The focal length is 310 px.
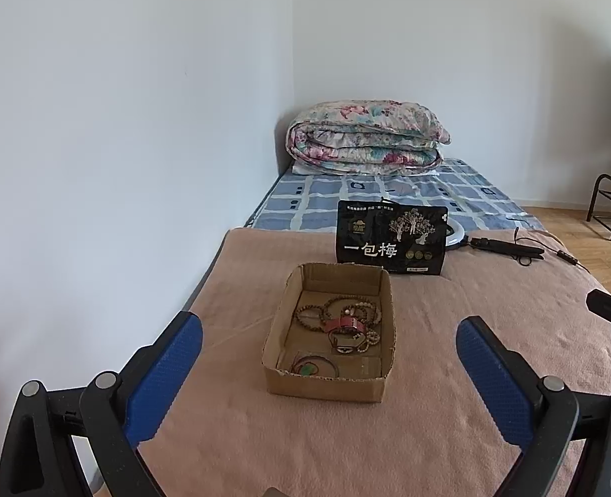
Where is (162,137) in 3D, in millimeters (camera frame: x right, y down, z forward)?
(-253, -188, 473)

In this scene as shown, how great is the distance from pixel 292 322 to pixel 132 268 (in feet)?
0.927

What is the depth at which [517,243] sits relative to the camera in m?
0.715

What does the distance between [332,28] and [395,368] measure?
68.53 inches

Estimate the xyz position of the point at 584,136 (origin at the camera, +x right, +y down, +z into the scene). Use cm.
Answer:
(200.4, -77.5, 142.9)

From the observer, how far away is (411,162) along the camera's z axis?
1.312 m

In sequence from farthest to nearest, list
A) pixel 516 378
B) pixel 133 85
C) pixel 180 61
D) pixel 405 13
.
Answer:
1. pixel 405 13
2. pixel 180 61
3. pixel 133 85
4. pixel 516 378

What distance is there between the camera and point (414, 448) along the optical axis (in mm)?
310

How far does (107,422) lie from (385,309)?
1.602 ft

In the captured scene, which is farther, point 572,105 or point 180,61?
point 572,105

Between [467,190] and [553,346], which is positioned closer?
[553,346]

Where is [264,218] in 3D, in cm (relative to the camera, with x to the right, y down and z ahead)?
(-13.1, -9.4, 97.2)

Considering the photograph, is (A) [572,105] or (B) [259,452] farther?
(A) [572,105]

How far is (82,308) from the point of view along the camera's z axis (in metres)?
0.311

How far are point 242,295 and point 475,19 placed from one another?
1.958m

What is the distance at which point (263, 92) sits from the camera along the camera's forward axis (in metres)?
1.055

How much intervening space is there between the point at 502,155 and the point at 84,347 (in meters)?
2.177

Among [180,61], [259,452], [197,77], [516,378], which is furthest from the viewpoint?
[197,77]

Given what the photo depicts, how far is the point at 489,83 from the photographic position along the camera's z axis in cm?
144.5

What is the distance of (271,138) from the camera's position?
1.222 m

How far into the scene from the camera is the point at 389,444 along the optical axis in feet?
1.056

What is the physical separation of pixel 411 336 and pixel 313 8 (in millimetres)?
1766

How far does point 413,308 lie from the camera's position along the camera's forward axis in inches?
21.53
